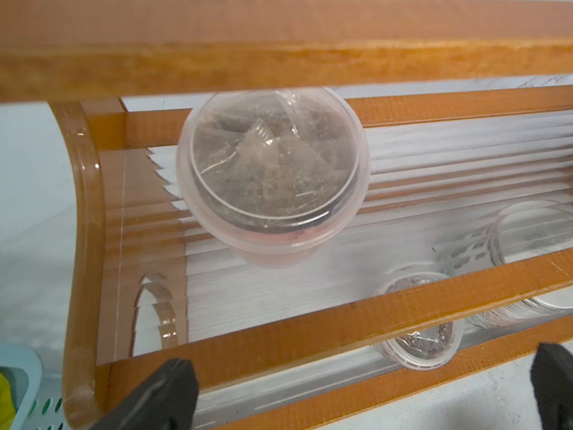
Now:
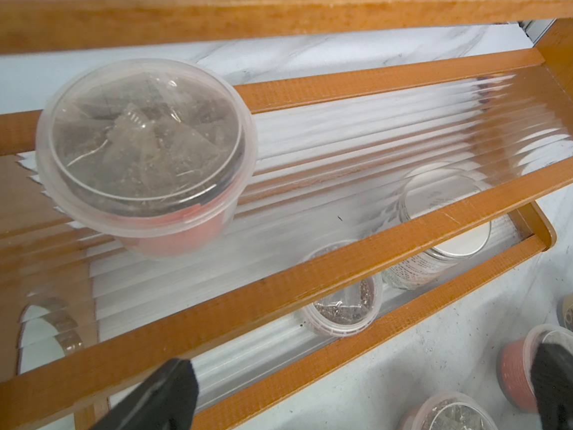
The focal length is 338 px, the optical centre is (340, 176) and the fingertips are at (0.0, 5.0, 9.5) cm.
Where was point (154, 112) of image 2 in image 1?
[277, 128]
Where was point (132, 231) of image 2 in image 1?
[248, 245]
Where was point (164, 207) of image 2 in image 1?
[280, 227]
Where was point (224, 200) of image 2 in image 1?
[333, 228]
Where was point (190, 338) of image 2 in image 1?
[282, 351]
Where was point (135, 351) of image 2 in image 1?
[232, 355]
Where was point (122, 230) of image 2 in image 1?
[240, 243]
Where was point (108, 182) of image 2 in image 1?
[234, 193]
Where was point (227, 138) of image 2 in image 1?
[341, 160]
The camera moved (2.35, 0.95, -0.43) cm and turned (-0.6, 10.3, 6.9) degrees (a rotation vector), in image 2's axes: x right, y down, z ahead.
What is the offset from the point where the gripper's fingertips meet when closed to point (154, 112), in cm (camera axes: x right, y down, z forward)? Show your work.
In image 1: (277, 128)
Lens distortion: small
Without the rotation = (277, 128) rotated by (0.6, -10.3, -6.9) degrees = (205, 134)
Disparity in x = 205 - 154 = 51 px
Pixels from centre = 205 - 340 = -135 px
Depth = (focal length * move right - pixels from centre * move ahead) / disparity = (338 * 2.35 - (-135) * (-0.43)) / 51 = (794.3 - 58.05) / 51 = 736.25 / 51 = 14.4 cm
Right of the camera = (x - centre x) * depth / focal length = (154 - 340) * 14.4 / 338 = -7.9 cm
Down from the camera = (y - centre y) * depth / focal length = (112 - 176) * 14.4 / 338 = -2.7 cm
Offset = (right, down, depth) - fingertips = (-7.9, -2.7, 14.4) - (0.0, 5.0, 9.5) = (-7.9, -7.7, 4.9) cm
Between the fingers? no
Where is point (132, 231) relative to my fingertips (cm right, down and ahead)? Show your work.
In image 1: (248, 245)
Lens distortion: small
Without the rotation = (248, 245) rotated by (0.6, -10.3, -6.9) degrees = (189, 261)
Disparity in x = 189 - 132 = 57 px
Pixels from centre = 189 - 340 = -151 px
Depth = (focal length * move right - pixels from centre * move ahead) / disparity = (338 * 2.35 - (-151) * (-0.43)) / 57 = (794.3 - 64.93) / 57 = 729.37 / 57 = 12.8 cm
Right of the camera: about -8.0 cm
Down from the camera: about 1.9 cm
Offset = (right, down, depth) - fingertips = (-8.0, 1.9, 12.8) - (0.0, 5.0, 9.5) = (-8.0, -3.1, 3.3) cm
Between the fingers? no
